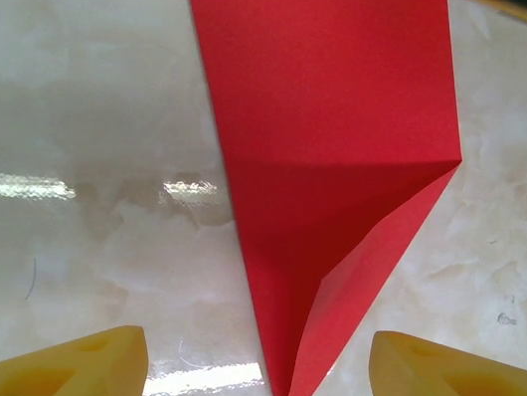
Q1. Side of the red paper at pixel (x=326, y=56) with respect to the end effector: left or right?
Options: left | right
A1. right

Q2. Vertical offset of the red paper at pixel (x=326, y=56) w.r.t. gripper axis, tool frame.
Options: 5.7cm up | 5.7cm down
A2. 5.7cm up

